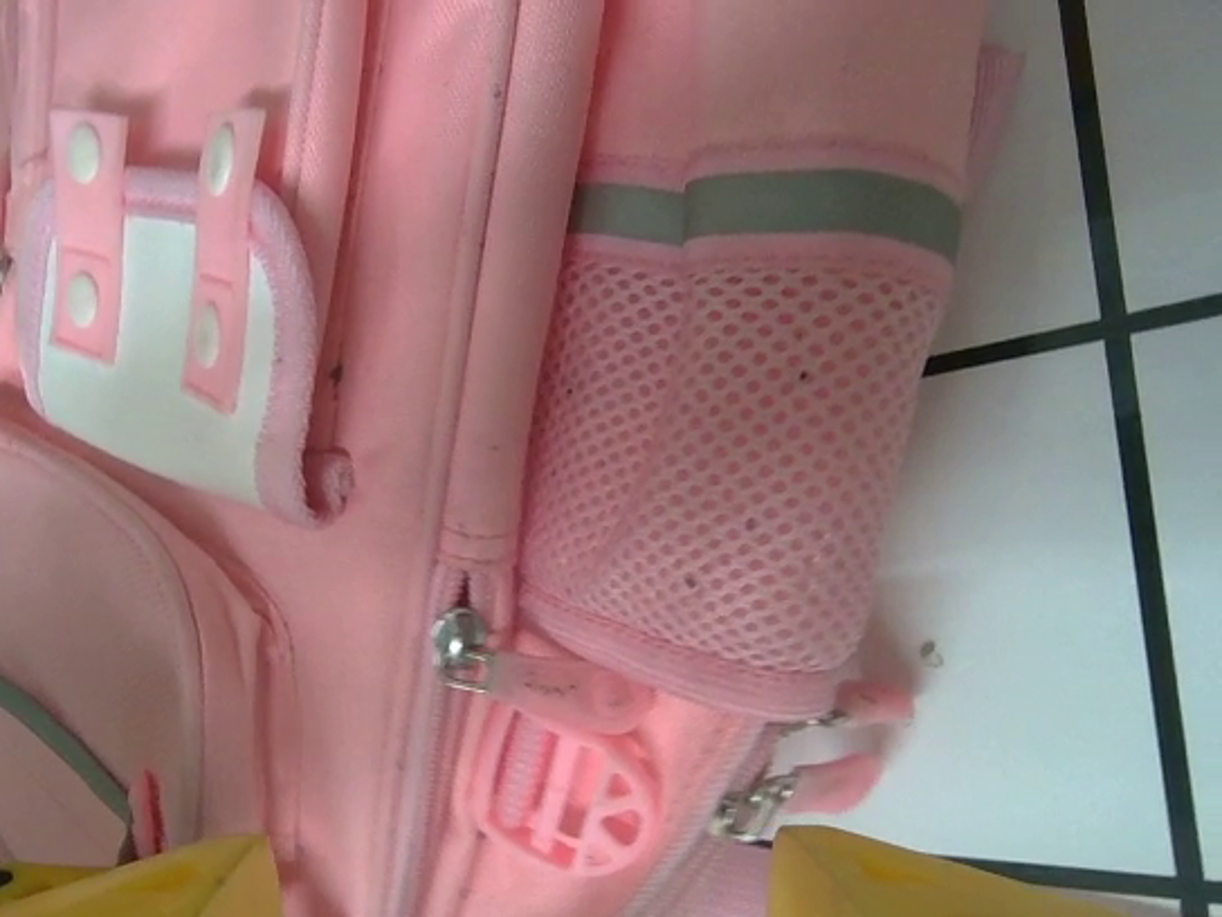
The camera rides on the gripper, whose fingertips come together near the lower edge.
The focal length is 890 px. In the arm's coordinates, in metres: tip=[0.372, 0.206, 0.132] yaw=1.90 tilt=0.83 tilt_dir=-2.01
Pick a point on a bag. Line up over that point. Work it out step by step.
Bag: at (405, 450)
Going straight down, the gripper lands at: (768, 779)
Error right in the image ≈ -0.054 m
Error up in the image ≈ 0.058 m
Image right, in the arm's axes = (cos(yaw), sin(yaw)) = (cos(1.90), sin(1.90)) = (-0.323, 0.946)
Image up, in the arm's axes = (-sin(yaw), cos(yaw)) = (-0.946, -0.323)
Move = error right · image right + error up · image up = -0.054 · (-0.323, 0.946) + 0.058 · (-0.946, -0.323) = (-0.037, -0.070) m
Target = tip + move = (0.372, 0.206) + (-0.037, -0.070) = (0.335, 0.136) m
Distance to move = √((-0.037)² + (-0.070)²) = 0.079 m
Already lined up (within 0.02 m)? 0.079 ≥ 0.02, so no
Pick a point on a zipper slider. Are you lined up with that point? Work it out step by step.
Zipper slider: at (564, 691)
Going straight down, the gripper lands at: (768, 779)
Error right in the image ≈ -0.034 m
Error up in the image ≈ 0.014 m
Image right, in the arm's axes = (cos(yaw), sin(yaw)) = (cos(1.90), sin(1.90)) = (-0.323, 0.946)
Image up, in the arm's axes = (-sin(yaw), cos(yaw)) = (-0.946, -0.323)
Move = error right · image right + error up · image up = -0.034 · (-0.323, 0.946) + 0.014 · (-0.946, -0.323) = (-0.002, -0.037) m
Target = tip + move = (0.372, 0.206) + (-0.002, -0.037) = (0.370, 0.169) m
Distance to move = √((-0.002)² + (-0.037)²) = 0.037 m
Lined up (within 0.02 m)? 0.037 ≥ 0.02, so no
